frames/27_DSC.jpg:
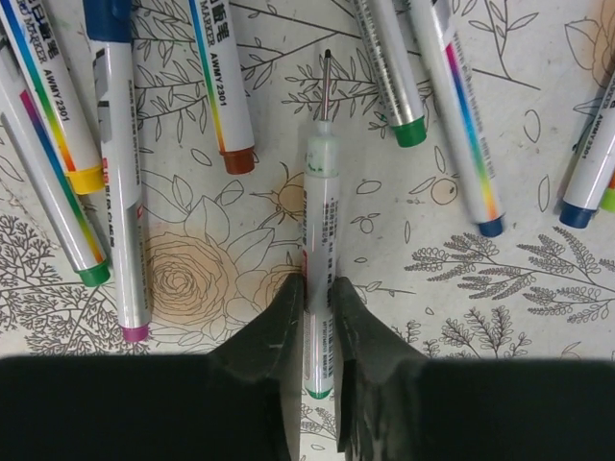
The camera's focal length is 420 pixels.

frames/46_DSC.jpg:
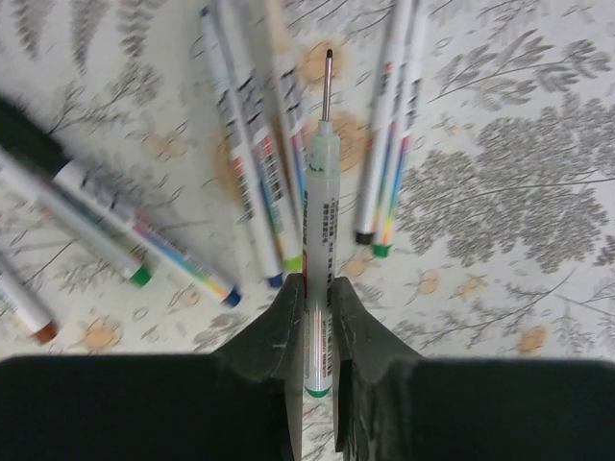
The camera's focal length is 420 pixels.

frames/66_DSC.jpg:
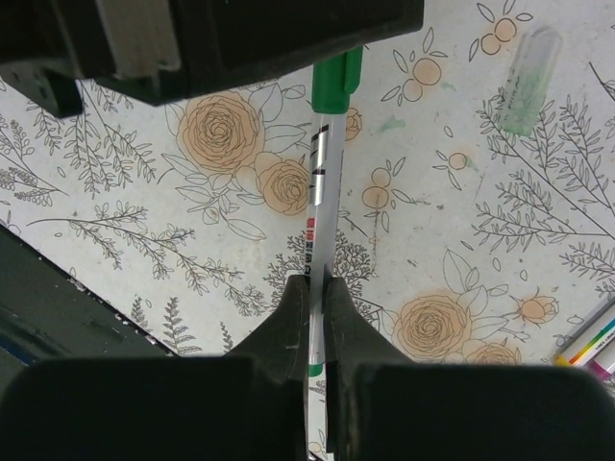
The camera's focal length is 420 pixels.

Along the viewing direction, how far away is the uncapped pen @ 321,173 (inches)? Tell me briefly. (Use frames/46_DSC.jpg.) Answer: 5.3 inches, roughly.
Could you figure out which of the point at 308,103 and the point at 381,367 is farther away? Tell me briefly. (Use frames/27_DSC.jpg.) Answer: The point at 308,103.
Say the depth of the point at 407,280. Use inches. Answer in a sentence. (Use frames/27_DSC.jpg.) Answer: I'd say 6.0 inches.
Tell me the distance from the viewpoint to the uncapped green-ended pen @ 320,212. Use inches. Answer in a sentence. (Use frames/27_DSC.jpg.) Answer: The depth is 5.1 inches.
